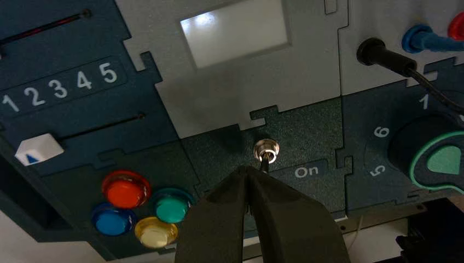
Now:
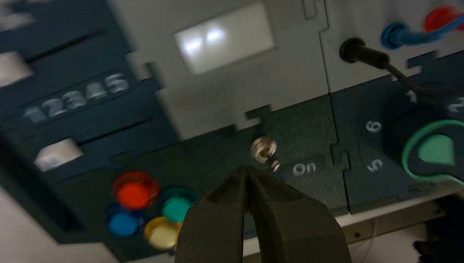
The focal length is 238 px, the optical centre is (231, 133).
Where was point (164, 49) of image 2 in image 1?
[165, 38]
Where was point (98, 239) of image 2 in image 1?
[82, 238]
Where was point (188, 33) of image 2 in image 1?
[193, 21]
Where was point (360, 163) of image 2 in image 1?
[363, 168]
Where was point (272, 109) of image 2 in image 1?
[278, 110]
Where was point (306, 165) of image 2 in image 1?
[308, 168]
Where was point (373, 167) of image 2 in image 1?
[376, 173]
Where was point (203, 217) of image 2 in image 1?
on the gripper
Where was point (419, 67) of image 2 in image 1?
[435, 74]
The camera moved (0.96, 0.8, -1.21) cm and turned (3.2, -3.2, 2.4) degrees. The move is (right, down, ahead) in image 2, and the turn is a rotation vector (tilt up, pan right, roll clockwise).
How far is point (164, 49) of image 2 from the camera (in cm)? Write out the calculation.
Same point in image 1: (165, 38)
Lens distortion: small
With the camera's turn undone = (165, 38) rotated by (-3.2, 3.2, -2.4) degrees = (177, 57)
Shift in x = 177 − 164 = 13 px
Pixels from centre = 177 − 231 = -54 px
Depth = (focal length × move right − pixels from centre × move ahead) / shift = (238 × 0.96 − (-54) × (-1.21)) / 13 = (228.48 − 65.34) / 13 = 163.14 / 13 = 12.5 cm
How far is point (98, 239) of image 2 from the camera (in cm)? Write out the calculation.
Same point in image 1: (82, 238)
Lens distortion: small
With the camera's turn undone = (82, 238) rotated by (-3.2, 3.2, -2.4) degrees = (101, 256)
Shift in y = 256 − 239 = 17 px
Pixels from centre = 256 − 133 = 123 px
Depth = (focal length × move down − pixels from centre × move ahead) / shift = (238 × 0.8 − 123 × (-1.21)) / 17 = (190.4 − (-148.83)) / 17 = 339.23 / 17 = 20.0 cm
